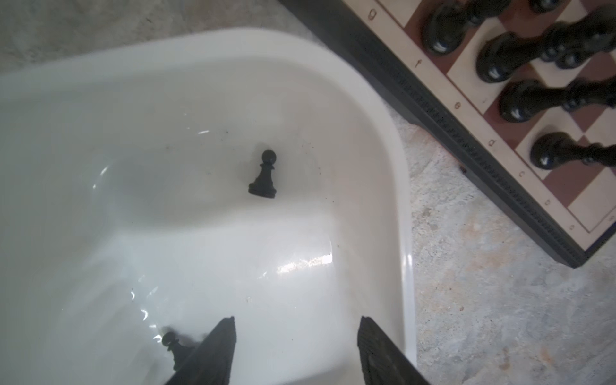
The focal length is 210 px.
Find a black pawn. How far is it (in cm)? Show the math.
Pixel: (263, 175)
Edges: (262, 153), (262, 196)
Apparent size = 196 - 153 = 43 px
Actual size ≈ 2.3 cm
Distance from the camera = focal length * actual size / apparent size = 210 * 2.3 / 43 = 11.2 cm
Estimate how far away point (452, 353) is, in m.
0.195
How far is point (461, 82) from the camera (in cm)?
11.1
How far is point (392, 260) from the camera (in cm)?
8.4
